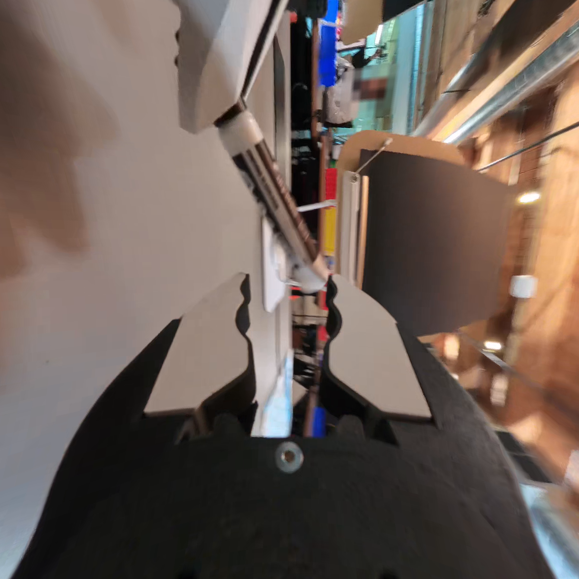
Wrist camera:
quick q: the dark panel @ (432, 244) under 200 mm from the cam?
no

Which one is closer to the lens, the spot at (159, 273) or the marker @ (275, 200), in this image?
the marker @ (275, 200)

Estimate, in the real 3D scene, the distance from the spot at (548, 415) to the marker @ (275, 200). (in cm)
444.1 cm

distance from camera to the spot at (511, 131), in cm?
348.5 cm

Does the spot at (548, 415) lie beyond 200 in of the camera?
no

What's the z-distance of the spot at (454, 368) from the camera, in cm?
440.6 cm

